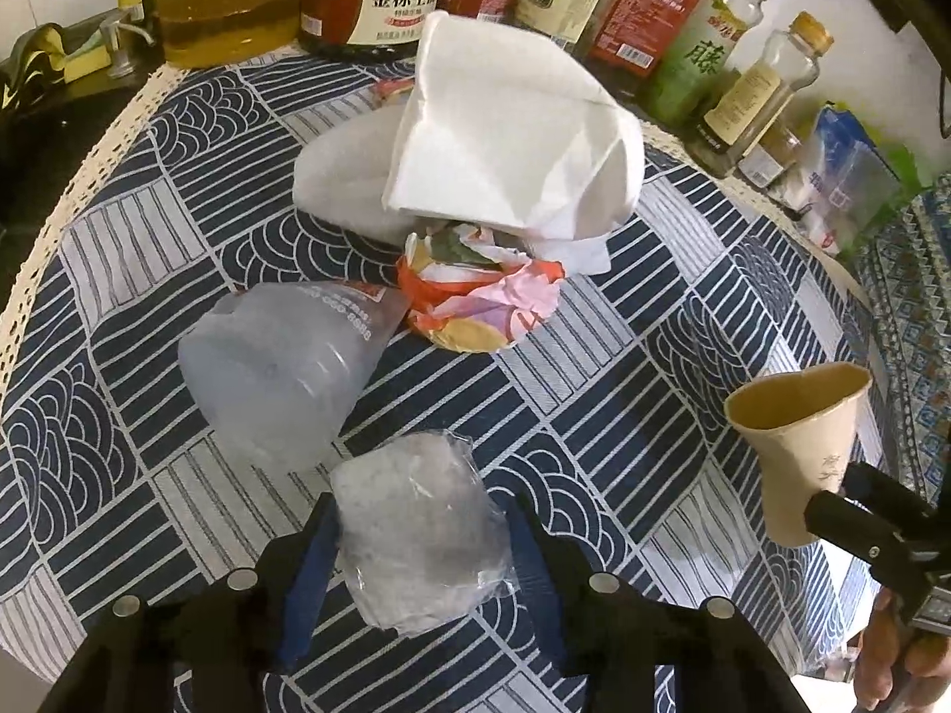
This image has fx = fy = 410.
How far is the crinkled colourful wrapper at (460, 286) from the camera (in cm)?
15.1
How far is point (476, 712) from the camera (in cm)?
13.1
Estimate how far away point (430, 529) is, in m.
0.097
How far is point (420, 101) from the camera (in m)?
0.112
